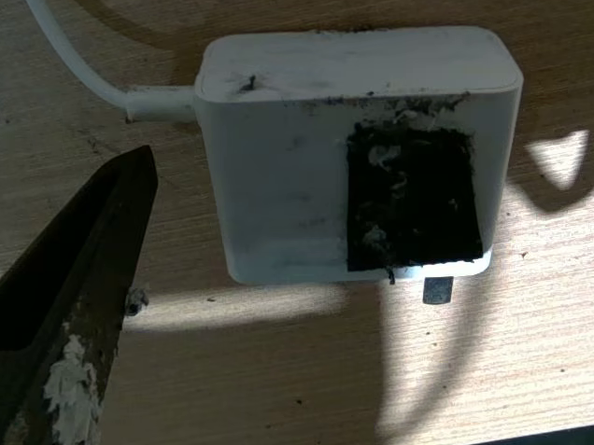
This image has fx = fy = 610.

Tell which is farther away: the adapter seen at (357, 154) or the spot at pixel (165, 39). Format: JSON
{"estimate": "spot at pixel (165, 39)"}
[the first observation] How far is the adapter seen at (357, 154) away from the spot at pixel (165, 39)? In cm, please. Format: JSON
{"estimate_cm": 5.2}
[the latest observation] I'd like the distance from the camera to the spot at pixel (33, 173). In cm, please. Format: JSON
{"estimate_cm": 14.9}
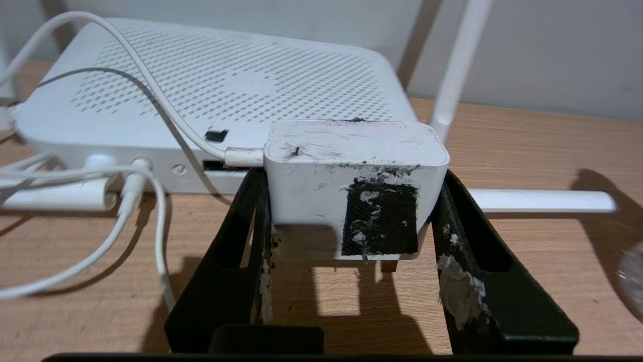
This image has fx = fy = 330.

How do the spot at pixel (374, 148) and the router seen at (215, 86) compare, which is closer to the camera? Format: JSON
{"estimate": "spot at pixel (374, 148)"}
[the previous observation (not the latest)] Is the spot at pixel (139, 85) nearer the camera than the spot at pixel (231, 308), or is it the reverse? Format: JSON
{"estimate": "spot at pixel (139, 85)"}
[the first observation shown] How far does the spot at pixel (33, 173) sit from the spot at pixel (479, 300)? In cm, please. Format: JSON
{"estimate_cm": 12.5}
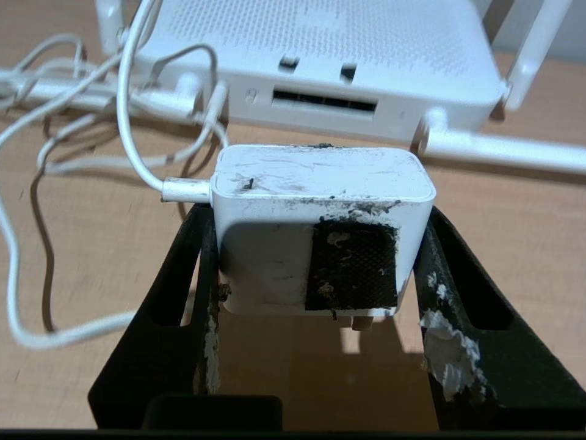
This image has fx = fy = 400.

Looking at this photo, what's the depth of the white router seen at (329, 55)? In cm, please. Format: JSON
{"estimate_cm": 20.8}
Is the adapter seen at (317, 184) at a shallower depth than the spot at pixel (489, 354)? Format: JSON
{"estimate": false}
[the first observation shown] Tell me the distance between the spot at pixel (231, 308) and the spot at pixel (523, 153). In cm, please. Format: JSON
{"estimate_cm": 9.2}
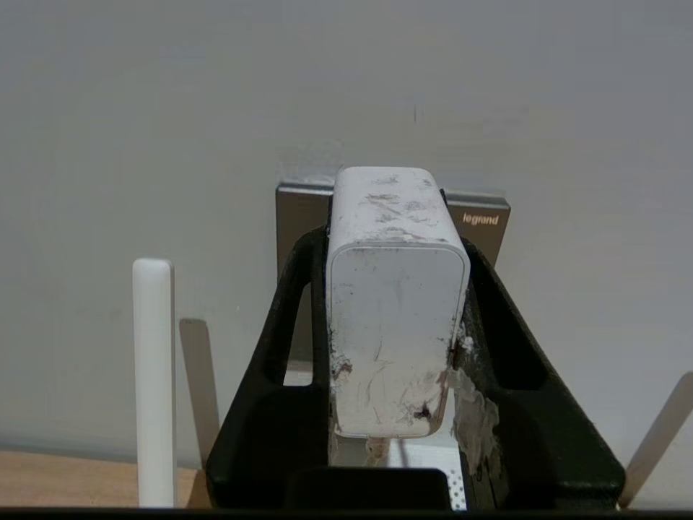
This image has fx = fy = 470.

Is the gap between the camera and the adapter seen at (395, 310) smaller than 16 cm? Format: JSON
{"estimate": true}
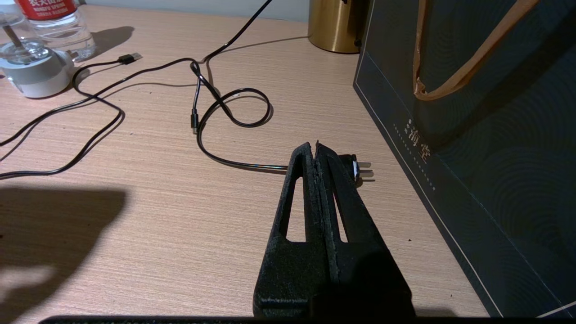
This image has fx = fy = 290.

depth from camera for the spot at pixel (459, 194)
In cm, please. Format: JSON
{"estimate_cm": 22.8}
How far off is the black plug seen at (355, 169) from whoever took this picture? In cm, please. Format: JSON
{"estimate_cm": 27.8}
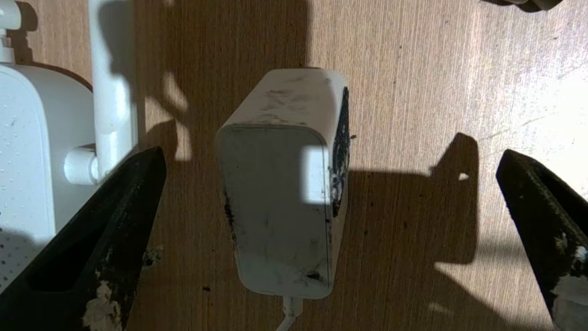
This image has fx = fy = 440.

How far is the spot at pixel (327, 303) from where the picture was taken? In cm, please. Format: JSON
{"estimate_cm": 18.5}
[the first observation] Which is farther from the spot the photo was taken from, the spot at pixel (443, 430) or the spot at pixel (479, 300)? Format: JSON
{"estimate": "spot at pixel (443, 430)"}
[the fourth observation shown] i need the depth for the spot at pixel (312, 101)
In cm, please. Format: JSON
{"estimate_cm": 17.6}
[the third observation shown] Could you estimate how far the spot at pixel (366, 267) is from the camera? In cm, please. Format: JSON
{"estimate_cm": 11.1}
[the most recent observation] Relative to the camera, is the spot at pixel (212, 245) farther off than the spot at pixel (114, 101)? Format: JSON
{"estimate": true}
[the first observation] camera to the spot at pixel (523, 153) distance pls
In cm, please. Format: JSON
{"estimate_cm": 14.6}
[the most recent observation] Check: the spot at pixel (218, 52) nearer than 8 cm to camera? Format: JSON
{"estimate": false}
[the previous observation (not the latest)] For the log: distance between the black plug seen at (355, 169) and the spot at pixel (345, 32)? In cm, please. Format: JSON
{"estimate_cm": 27.7}
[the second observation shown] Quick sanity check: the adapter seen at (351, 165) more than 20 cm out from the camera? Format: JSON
{"estimate": false}
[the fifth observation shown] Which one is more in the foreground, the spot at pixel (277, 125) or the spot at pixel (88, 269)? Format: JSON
{"estimate": "spot at pixel (88, 269)"}
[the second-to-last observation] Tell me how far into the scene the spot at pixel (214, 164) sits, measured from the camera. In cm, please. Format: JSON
{"estimate_cm": 30.6}
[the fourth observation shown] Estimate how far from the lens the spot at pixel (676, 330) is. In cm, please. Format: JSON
{"estimate_cm": 22.9}
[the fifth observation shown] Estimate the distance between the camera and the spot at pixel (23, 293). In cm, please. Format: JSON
{"estimate_cm": 21.3}
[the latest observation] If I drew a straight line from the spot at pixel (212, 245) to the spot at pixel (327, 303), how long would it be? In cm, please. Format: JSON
{"estimate_cm": 5.7}
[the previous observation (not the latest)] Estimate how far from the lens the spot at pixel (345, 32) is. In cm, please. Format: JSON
{"estimate_cm": 45.6}
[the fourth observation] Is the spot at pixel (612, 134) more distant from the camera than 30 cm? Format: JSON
{"estimate": false}
